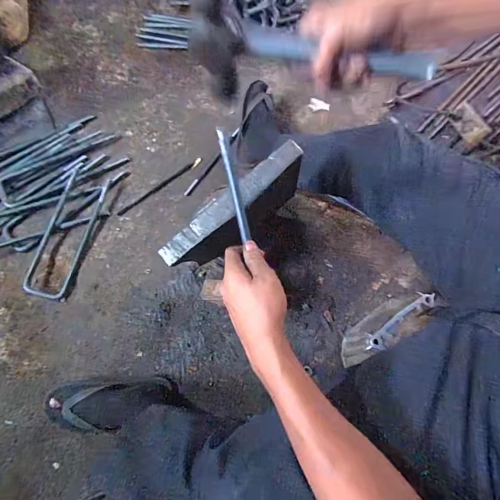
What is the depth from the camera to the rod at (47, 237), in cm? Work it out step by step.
Edges: (108, 178), (55, 300)
Real span parallel to the image plane ≈ 37.2 cm
Span in the image = sqrt((108 - 55)^2 + (300 - 178)^2) = 133 px
Focal length ≈ 330 px
Depth = focal length * real span / span in the image = 330 * 37.2 / 133 = 92.3 cm
